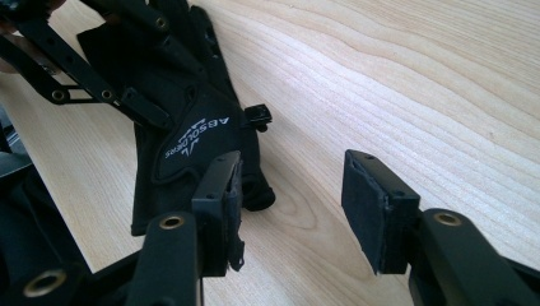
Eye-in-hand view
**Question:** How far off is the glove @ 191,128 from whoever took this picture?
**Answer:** 6.4in

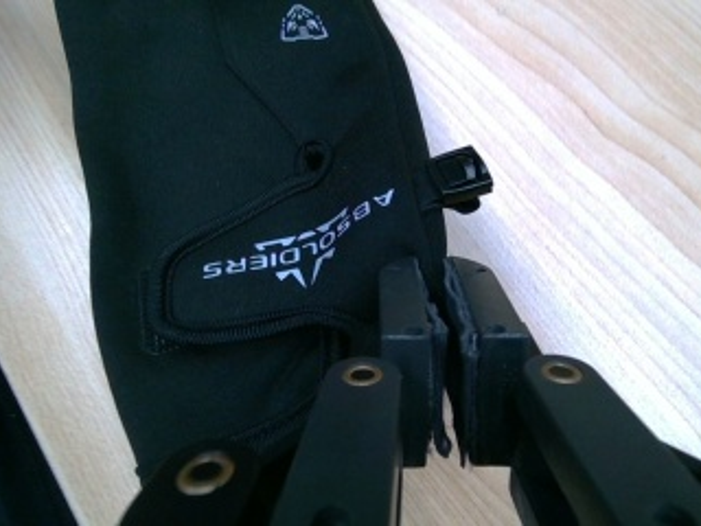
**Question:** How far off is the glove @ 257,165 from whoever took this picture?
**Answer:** 4.7in

